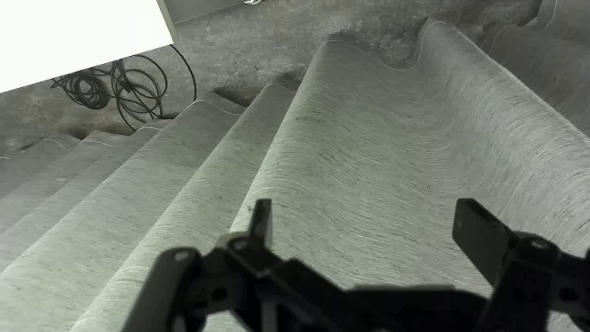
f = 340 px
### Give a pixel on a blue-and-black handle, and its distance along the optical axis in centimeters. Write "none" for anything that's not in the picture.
none

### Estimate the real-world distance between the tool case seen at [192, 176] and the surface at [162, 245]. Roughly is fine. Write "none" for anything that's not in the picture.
none

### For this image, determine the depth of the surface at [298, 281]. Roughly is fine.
9 centimetres

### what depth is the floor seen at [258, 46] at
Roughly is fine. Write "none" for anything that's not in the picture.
156 centimetres

